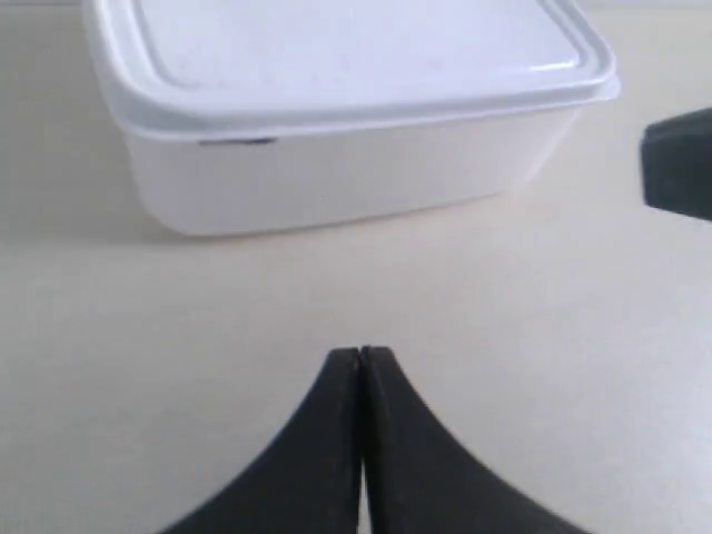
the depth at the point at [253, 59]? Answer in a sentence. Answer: It's about 16.2 cm away.
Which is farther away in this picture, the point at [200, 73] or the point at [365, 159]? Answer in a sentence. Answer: The point at [365, 159] is the farther one.
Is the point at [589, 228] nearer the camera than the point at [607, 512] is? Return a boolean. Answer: false
